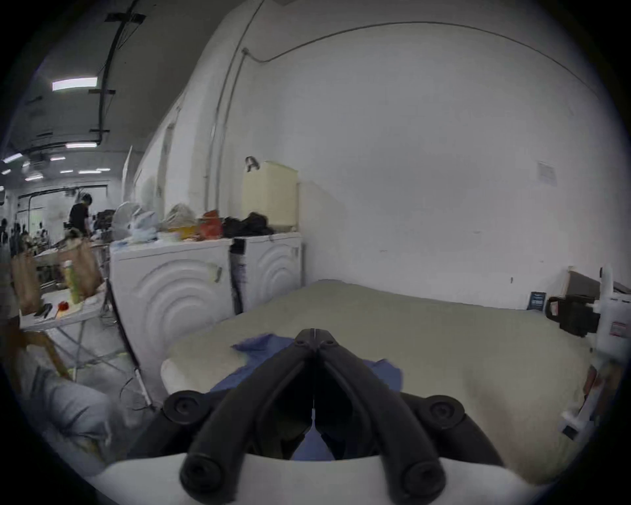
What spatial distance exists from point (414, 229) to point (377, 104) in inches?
39.17

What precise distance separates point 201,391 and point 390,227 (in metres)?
1.29

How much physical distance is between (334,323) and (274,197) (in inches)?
34.98

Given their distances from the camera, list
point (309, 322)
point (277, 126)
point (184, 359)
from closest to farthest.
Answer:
point (184, 359) → point (309, 322) → point (277, 126)

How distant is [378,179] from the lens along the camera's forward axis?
3.872ft

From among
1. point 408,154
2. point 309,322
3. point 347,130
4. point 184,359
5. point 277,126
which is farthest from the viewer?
point 277,126

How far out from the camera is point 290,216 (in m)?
1.39

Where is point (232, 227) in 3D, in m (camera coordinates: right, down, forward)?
(-0.480, -0.153, 1.006)

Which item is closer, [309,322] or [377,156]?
[309,322]

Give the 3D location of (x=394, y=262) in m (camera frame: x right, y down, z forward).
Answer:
(0.534, 0.062, 1.202)

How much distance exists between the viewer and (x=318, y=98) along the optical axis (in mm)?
1291

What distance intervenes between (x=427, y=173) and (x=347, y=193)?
0.59m

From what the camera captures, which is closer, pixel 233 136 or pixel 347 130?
pixel 347 130

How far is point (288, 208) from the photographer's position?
53.70 inches

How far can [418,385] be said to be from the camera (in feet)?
1.27

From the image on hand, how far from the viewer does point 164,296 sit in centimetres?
56.1

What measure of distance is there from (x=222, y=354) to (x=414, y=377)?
0.60m

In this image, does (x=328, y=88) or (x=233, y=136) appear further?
(x=233, y=136)

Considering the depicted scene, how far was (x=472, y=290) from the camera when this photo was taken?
932mm

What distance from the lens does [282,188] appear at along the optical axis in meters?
1.28

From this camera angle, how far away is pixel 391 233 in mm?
1190

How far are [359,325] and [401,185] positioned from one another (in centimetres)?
92.4

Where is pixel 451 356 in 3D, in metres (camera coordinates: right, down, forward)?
(0.484, 0.367, 0.482)
